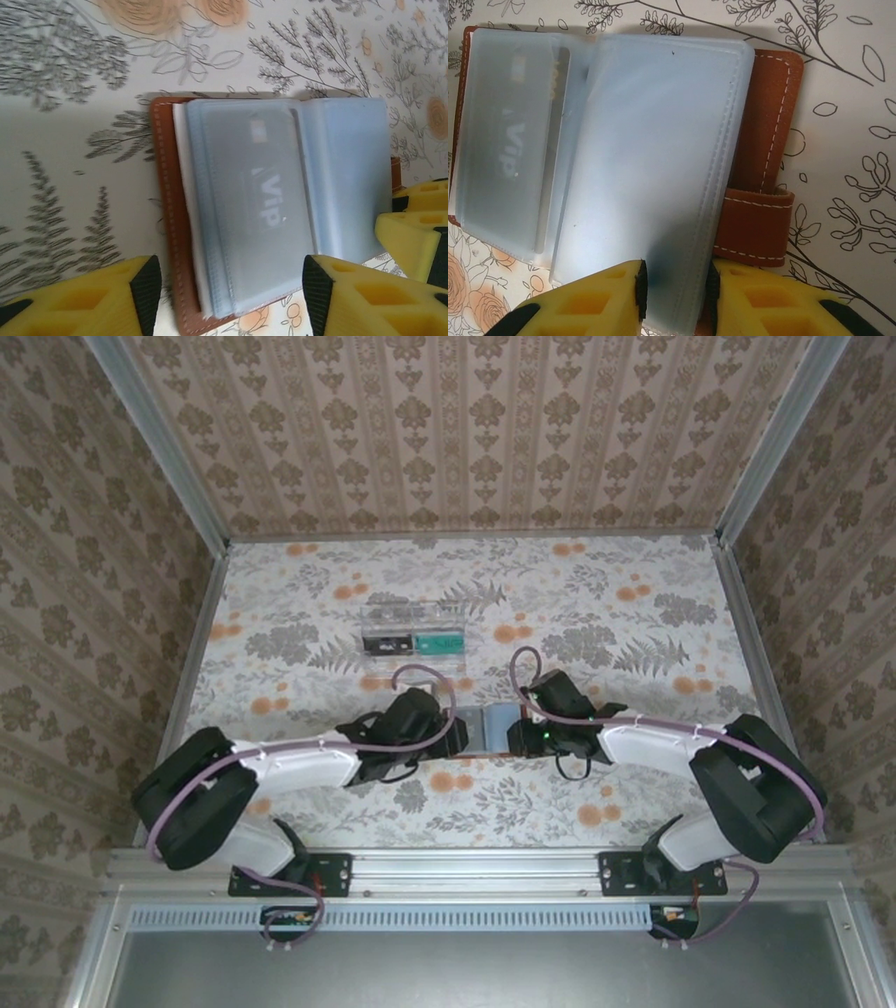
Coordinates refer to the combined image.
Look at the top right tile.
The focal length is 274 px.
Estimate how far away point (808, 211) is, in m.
0.085
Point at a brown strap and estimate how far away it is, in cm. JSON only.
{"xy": [756, 227], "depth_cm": 7.9}
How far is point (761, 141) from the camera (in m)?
0.082
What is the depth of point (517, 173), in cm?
11.7
